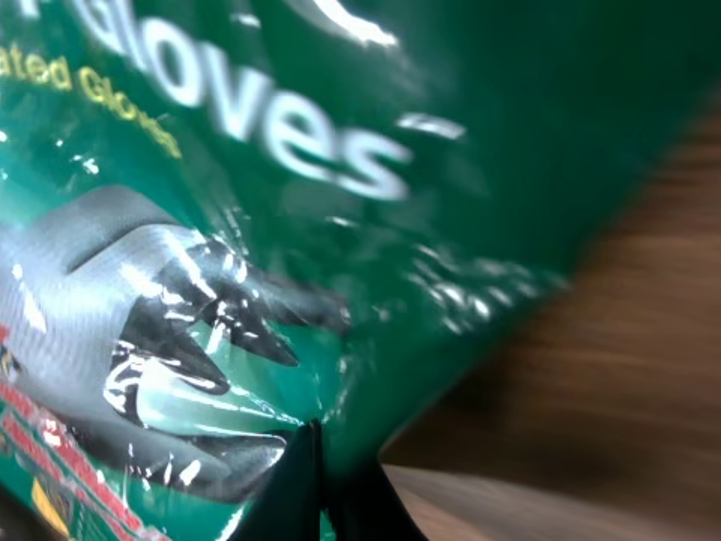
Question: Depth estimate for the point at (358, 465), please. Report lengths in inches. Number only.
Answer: 2.9

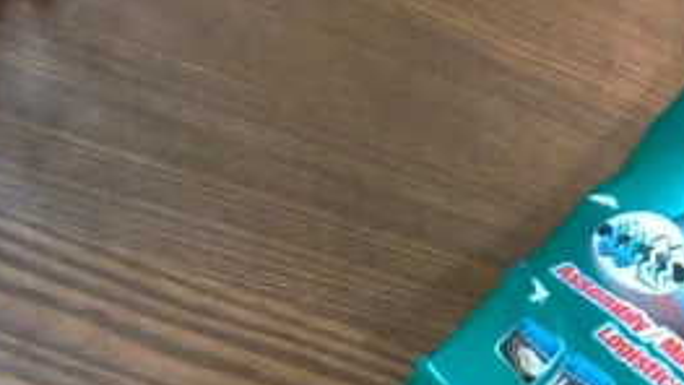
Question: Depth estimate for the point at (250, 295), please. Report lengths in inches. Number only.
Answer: 9.5

